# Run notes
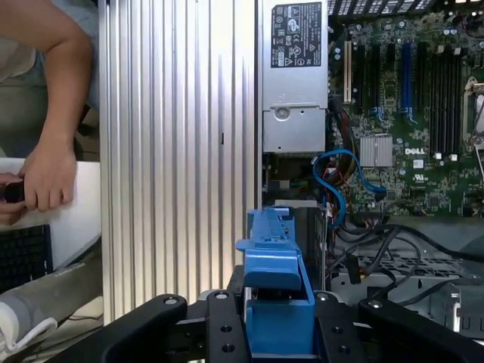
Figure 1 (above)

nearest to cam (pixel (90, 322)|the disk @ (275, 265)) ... The disk @ (275, 265).
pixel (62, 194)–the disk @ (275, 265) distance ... 25.1 inches.
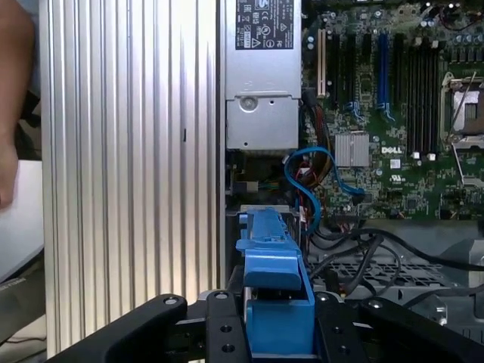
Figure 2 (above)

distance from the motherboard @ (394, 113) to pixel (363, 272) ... 10.2 inches.
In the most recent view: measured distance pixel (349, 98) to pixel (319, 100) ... 1.5 inches.
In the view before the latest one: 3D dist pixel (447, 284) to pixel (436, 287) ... 0.8 inches.
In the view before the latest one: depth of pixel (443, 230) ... 17.2 inches.
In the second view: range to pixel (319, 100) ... 15.6 inches.
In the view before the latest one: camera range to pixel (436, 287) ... 13.2 inches.
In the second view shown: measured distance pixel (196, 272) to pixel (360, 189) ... 10.0 inches.
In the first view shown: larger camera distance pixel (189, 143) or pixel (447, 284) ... Pixel (189, 143).
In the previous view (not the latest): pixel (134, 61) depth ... 19.4 inches.
